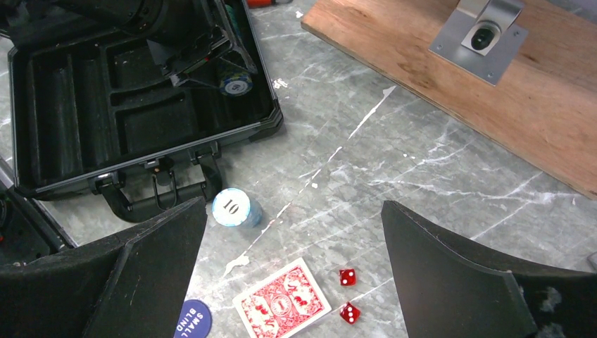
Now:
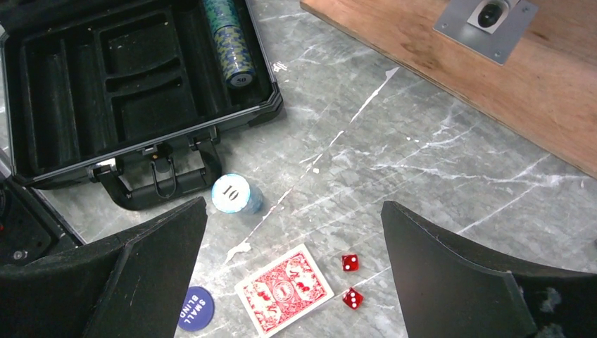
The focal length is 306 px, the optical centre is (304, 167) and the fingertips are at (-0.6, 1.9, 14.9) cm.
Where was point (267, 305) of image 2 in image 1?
[265, 319]
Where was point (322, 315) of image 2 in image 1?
[319, 330]
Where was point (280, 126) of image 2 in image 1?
[280, 141]
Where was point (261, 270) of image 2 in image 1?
[259, 283]
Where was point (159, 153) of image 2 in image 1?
[161, 167]
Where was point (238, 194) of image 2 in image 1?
[238, 208]
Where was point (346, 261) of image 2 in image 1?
[344, 275]
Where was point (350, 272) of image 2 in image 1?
[347, 286]
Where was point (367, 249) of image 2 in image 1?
[364, 264]
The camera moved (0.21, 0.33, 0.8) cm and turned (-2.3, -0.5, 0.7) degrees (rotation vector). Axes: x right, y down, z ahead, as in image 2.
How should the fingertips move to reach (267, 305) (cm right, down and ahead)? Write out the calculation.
Same point in image 1: (265, 319)
Lens distortion: small
Corrected for the turn = (265, 319) rotated by (2.3, 0.5, -0.7) degrees = (270, 304)
Parallax in x = 270 - 267 = 3 px, too small to triangulate
Estimated depth ≈ 33.1 cm
Right of the camera = (x - centre x) × depth / focal length = (267 - 304) × 33.1 / 306 = -4.0 cm
Down from the camera = (y - centre y) × depth / focal length = (305 - 167) × 33.1 / 306 = 14.9 cm
Offset = (right, down, depth) - fingertips = (-4.0, 14.9, 33.1) - (-0.6, 1.9, 14.9) = (-3.4, 13.0, 18.2) cm
Would closing now pinch that exact spot? no
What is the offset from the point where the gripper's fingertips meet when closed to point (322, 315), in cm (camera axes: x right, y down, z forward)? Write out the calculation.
Same point in image 1: (319, 330)
Lens distortion: small
Corrected for the turn = (319, 330) rotated by (2.3, 0.5, -0.7) degrees = (323, 314)
Parallax in x = 323 - 322 = 1 px, too small to triangulate
Estimated depth ≈ 34.3 cm
Right of the camera = (x - centre x) × depth / focal length = (322 - 304) × 34.3 / 306 = 2.0 cm
Down from the camera = (y - centre y) × depth / focal length = (315 - 167) × 34.3 / 306 = 16.6 cm
Offset = (right, down, depth) - fingertips = (2.0, 16.6, 34.3) - (-0.6, 1.9, 14.9) = (2.6, 14.7, 19.4) cm
Would closing now pinch that exact spot? no
